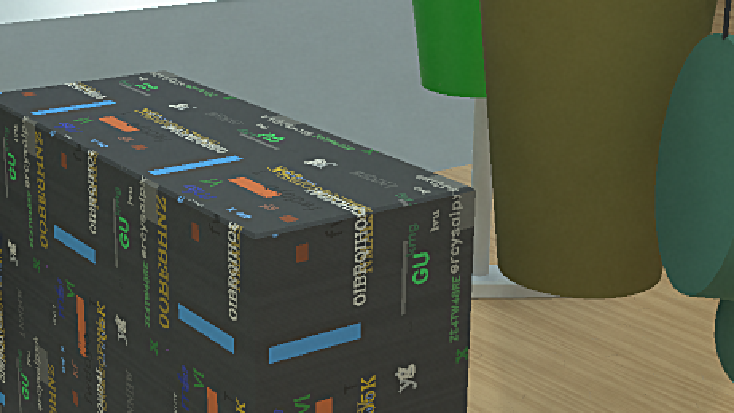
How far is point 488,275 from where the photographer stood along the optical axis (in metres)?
0.843

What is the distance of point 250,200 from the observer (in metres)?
0.321

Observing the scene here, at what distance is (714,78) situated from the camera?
0.403 m

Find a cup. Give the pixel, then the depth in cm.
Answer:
(585, 94), 44.2 cm

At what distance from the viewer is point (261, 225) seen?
0.304m

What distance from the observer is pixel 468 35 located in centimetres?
59.6

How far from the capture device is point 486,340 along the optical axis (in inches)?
30.72

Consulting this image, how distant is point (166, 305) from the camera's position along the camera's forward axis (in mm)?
337

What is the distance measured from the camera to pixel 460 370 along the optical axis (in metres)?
0.347
